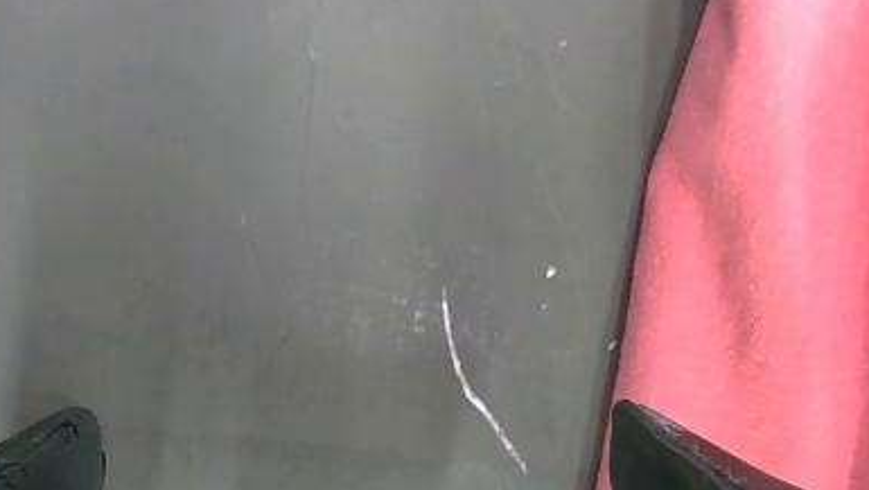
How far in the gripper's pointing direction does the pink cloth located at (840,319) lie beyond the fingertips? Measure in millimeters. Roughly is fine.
The approach-axis offset between the TCP and the pink cloth located at (840,319) is 39mm.
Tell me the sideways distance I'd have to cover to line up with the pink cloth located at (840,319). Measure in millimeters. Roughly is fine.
The horizontal offset in the image from the tool tip to the pink cloth located at (840,319) is 105mm right.
